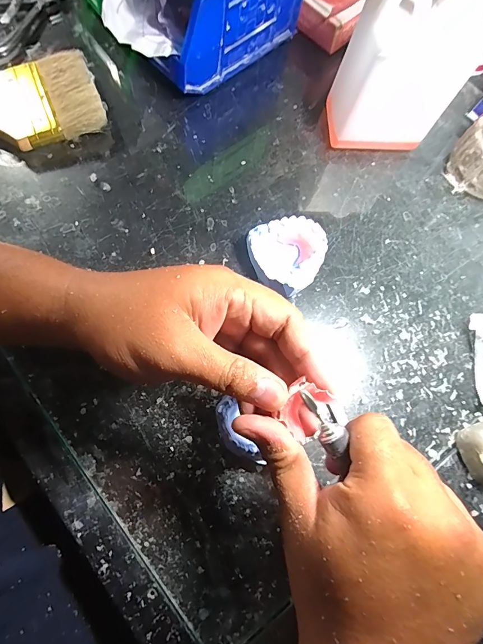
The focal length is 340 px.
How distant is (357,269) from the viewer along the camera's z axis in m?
0.35

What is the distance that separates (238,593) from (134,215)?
0.33 m

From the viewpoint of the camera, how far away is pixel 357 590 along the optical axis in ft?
0.51

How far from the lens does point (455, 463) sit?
295mm

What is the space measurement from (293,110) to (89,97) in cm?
21.1

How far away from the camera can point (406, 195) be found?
0.39m

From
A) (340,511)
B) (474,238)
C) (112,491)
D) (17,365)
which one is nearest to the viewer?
(340,511)

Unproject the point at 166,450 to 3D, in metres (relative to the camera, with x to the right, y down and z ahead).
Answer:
(-0.062, 0.106, 0.260)

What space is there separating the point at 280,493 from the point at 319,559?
3.7 centimetres

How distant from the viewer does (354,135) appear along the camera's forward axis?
374 mm

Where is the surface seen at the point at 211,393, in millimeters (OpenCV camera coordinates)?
(-28, 63, 281)

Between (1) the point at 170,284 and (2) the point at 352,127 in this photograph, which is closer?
(1) the point at 170,284

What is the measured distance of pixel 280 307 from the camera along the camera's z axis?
207 millimetres

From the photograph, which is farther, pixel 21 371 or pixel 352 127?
pixel 352 127

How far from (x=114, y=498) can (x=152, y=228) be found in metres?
0.24

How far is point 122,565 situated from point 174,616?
0.05m

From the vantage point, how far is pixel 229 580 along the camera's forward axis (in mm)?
234

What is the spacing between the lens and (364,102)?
0.35 meters

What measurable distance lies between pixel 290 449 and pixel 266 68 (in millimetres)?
421

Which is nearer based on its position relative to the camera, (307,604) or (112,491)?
(307,604)

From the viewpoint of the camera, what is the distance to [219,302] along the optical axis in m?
0.20

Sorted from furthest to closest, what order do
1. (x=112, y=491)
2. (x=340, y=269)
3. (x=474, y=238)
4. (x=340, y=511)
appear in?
(x=474, y=238), (x=340, y=269), (x=112, y=491), (x=340, y=511)

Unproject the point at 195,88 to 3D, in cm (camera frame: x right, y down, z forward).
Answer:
(-5.3, -23.6, 38.5)
